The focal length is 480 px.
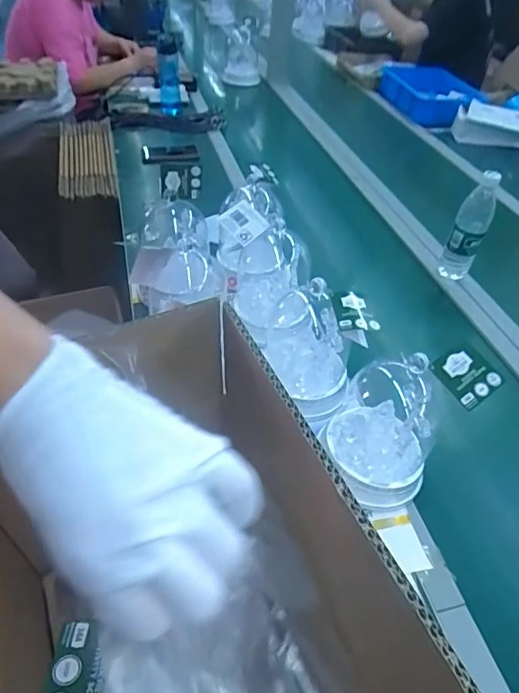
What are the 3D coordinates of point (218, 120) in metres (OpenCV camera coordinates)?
(-0.141, -0.780, 1.674)

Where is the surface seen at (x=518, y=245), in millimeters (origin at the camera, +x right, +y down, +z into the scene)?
(592, -229, 1105)

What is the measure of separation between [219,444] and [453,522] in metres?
0.56

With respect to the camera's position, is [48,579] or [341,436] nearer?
[48,579]

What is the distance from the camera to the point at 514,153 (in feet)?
5.92

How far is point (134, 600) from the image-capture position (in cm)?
19.3

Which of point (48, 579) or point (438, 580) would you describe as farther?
point (438, 580)

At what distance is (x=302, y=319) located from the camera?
0.84 metres

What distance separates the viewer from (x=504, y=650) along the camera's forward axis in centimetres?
54.2

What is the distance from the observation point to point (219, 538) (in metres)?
0.21

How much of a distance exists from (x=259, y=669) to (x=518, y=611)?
1.581 ft

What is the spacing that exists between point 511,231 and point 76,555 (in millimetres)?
1165

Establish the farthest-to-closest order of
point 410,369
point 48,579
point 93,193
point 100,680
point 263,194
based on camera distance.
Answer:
point 93,193, point 263,194, point 410,369, point 48,579, point 100,680

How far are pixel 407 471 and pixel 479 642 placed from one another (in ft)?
0.66

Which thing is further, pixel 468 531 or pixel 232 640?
pixel 468 531

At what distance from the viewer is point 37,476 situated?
0.668 ft

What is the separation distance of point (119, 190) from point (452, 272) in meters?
0.86

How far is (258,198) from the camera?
95.1cm

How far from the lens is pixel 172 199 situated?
2.838 ft

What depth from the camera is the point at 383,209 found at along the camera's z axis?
130.3 cm

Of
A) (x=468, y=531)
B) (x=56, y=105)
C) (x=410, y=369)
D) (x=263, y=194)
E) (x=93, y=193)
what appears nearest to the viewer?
(x=410, y=369)

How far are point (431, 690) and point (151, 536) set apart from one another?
343 millimetres

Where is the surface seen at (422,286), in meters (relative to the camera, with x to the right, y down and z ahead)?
(0.389, -0.144, 1.155)
